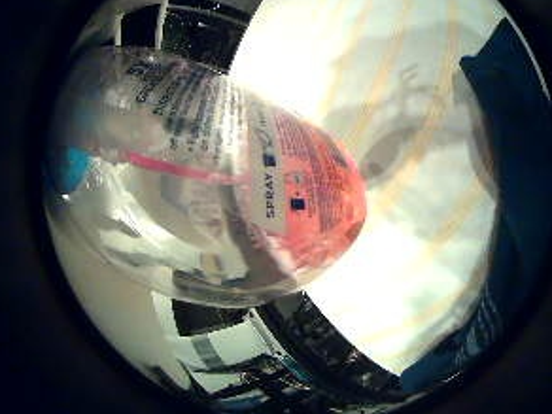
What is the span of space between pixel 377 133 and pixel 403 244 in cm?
12.6

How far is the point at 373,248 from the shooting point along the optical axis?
14.3 cm

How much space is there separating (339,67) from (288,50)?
235mm

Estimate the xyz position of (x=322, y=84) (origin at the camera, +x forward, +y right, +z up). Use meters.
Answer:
(0.163, 0.070, 0.198)

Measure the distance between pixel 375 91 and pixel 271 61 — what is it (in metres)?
0.390

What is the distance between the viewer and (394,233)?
0.119 meters

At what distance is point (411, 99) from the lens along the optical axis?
0.223ft

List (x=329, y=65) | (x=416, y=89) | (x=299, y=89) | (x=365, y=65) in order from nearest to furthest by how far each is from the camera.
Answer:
(x=416, y=89) < (x=365, y=65) < (x=329, y=65) < (x=299, y=89)

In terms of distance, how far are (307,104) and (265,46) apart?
43.0 cm

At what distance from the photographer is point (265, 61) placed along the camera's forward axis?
0.308 meters

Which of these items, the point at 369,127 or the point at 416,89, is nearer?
the point at 416,89

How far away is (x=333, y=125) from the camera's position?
162mm

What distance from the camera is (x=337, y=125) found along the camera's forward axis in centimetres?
15.7

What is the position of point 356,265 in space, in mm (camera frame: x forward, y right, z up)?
(164, 98, -82)

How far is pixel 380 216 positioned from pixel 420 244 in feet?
0.173

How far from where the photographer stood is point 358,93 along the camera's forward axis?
0.118 metres

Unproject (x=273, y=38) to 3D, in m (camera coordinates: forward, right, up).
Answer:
(0.266, -0.048, 0.570)

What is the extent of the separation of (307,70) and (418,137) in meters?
0.247

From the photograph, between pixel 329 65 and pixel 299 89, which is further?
pixel 299 89

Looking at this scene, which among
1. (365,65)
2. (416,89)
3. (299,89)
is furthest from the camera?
(299,89)

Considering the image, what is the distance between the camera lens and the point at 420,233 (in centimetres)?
9.3

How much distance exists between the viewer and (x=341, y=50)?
112 millimetres

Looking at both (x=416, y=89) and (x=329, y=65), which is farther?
(x=329, y=65)
